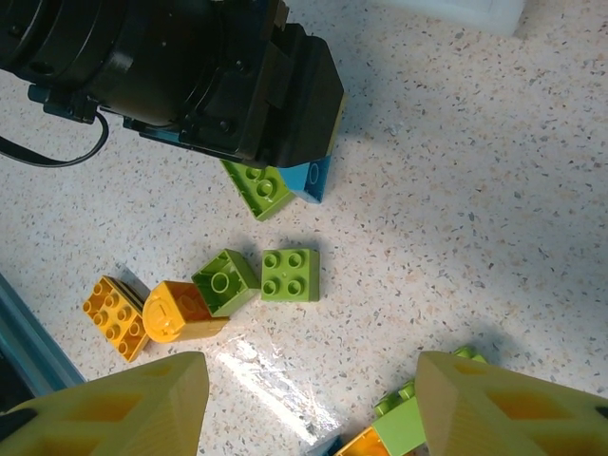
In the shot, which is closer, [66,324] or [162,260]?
[162,260]

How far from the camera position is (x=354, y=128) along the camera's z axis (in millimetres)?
248

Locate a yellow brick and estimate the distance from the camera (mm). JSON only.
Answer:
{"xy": [114, 318], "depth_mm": 267}

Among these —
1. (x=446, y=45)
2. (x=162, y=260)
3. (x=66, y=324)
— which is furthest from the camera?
(x=66, y=324)

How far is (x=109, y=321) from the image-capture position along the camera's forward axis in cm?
26.8

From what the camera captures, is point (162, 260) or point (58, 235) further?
point (58, 235)

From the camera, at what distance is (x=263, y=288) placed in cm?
22.6

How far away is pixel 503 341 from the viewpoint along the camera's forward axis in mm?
195

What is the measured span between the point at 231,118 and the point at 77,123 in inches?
11.49

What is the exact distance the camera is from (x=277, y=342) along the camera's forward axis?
24.1cm

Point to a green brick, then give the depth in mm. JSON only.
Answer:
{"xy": [256, 187], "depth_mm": 253}

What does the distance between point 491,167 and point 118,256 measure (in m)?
0.282

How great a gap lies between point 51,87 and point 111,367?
0.236m

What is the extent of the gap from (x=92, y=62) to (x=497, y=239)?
20.3cm

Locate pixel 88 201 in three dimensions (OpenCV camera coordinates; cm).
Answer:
(-19.2, -2.7, 32.8)

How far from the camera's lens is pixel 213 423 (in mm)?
246

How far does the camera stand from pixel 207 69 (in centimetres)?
14.0

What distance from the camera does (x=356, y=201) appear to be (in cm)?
23.9

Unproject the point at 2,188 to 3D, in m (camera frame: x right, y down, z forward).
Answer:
(-0.311, -0.044, 0.377)
